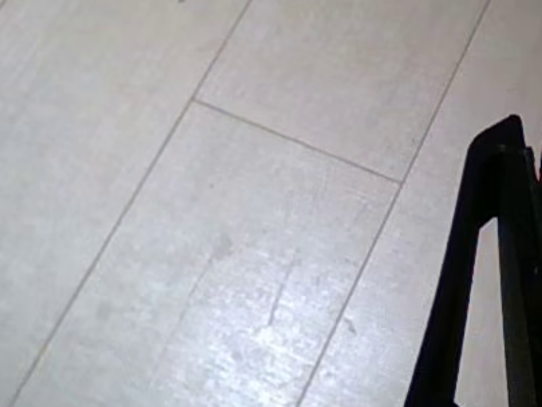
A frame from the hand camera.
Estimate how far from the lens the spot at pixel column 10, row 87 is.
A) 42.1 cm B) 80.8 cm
B)

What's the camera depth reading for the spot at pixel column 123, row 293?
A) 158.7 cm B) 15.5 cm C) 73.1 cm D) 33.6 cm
C)

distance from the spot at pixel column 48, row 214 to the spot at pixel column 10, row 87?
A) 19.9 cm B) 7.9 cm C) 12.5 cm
C)

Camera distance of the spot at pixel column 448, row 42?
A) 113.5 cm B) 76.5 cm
B)

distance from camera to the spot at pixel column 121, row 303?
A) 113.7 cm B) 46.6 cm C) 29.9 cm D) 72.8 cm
D)

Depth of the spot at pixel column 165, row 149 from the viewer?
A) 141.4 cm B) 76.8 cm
B)

